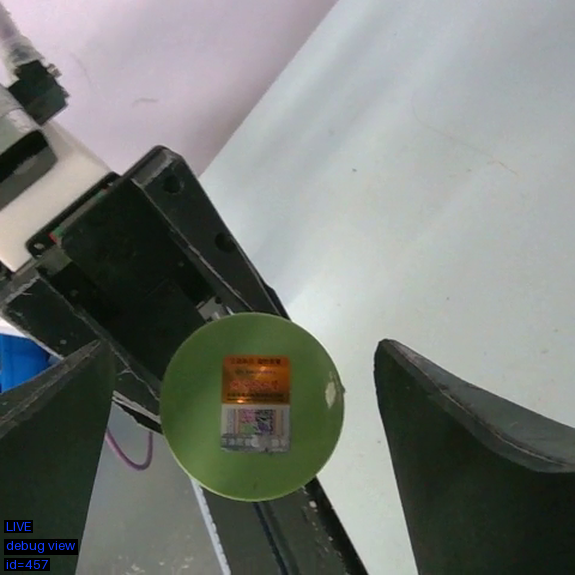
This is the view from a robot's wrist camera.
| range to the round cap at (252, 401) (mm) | 134 |
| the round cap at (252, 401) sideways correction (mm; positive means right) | +2 |
